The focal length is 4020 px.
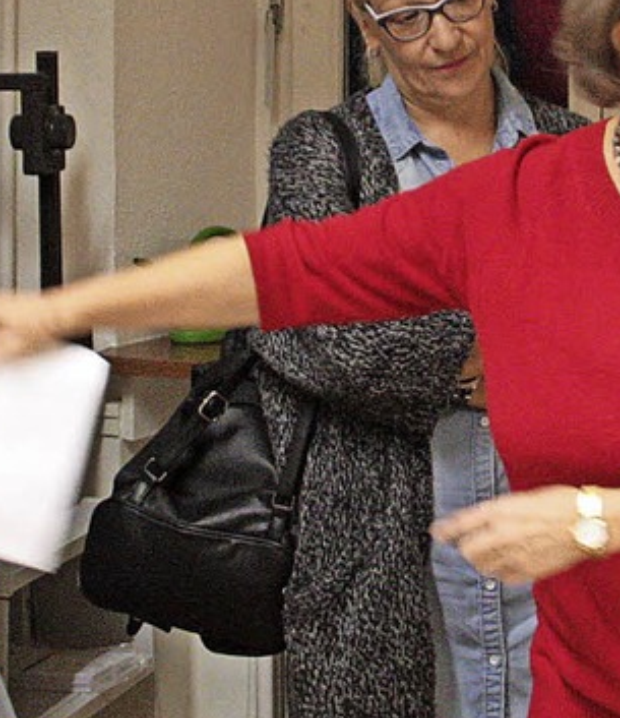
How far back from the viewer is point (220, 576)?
4.96m

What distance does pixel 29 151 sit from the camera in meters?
6.02

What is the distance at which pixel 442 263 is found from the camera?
12.6 feet

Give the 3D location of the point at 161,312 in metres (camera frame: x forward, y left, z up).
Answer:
(3.83, 0.14, 0.04)

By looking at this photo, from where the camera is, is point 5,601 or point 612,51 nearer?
point 612,51

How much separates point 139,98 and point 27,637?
37.3 inches

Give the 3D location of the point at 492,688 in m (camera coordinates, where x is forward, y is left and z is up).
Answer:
(4.87, -0.22, -0.40)

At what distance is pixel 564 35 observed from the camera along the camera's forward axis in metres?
3.67

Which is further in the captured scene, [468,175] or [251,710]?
[251,710]

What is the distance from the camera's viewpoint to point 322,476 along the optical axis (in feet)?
15.8

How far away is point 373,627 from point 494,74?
715 millimetres

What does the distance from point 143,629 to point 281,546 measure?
194 cm

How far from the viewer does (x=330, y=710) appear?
483 cm

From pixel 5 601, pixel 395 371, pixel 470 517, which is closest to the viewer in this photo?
pixel 470 517

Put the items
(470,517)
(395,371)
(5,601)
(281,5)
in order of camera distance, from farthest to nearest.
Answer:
(281,5), (5,601), (395,371), (470,517)

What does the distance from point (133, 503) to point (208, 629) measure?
187 millimetres

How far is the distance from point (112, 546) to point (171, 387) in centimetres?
169

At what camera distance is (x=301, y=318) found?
12.7 feet

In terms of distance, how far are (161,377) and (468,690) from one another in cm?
169

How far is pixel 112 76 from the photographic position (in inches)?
253

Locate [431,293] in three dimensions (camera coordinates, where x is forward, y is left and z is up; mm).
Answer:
(3887, -118, 63)

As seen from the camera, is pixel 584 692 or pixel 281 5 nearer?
pixel 584 692

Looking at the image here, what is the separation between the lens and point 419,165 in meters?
4.83
